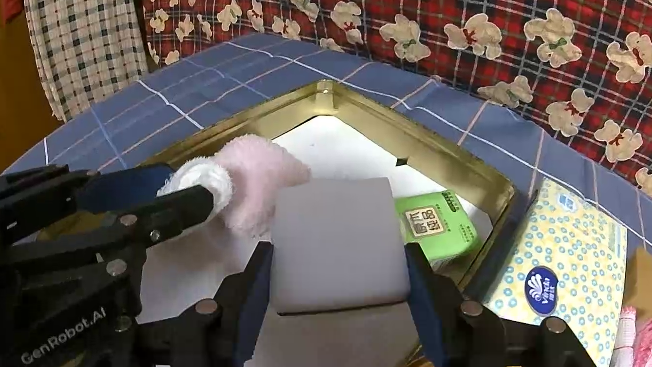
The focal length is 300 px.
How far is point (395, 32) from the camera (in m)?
0.380
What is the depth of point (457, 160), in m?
0.209
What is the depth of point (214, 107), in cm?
32.6
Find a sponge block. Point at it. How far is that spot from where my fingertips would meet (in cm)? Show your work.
Where the fingertips would meet: pixel (339, 254), depth ≈ 12.9 cm
Sponge block: pixel (337, 240), depth ≈ 11.6 cm
Ahead = object depth − fingertip depth = 11.6 − 12.9 = -1.3 cm
Right of the fingertips ≈ -0.1 cm
Down from the fingertips ≈ -1.0 cm
Straight-line distance = √(ahead² + right² + down²) = √((-1.3)² + (-0.1)² + (-1.0)²) = 1.6 cm
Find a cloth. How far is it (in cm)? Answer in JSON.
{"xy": [102, 59], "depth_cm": 66.5}
